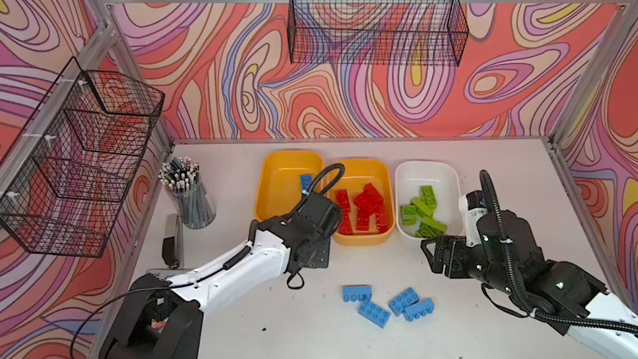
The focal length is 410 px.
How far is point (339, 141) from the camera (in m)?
1.28
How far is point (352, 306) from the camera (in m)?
0.91
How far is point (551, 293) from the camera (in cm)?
52.3
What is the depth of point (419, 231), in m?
1.01
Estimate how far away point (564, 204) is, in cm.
111.0
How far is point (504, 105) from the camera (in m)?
1.20
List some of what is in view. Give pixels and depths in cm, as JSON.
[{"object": "red lego brick", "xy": [383, 219], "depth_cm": 104.1}, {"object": "cup of pencils", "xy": [180, 178], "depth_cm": 91.5}]
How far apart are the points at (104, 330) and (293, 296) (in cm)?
43.2
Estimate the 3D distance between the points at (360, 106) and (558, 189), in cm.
60.6
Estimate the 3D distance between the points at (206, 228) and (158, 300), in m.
0.57
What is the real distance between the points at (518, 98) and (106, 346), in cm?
113.8
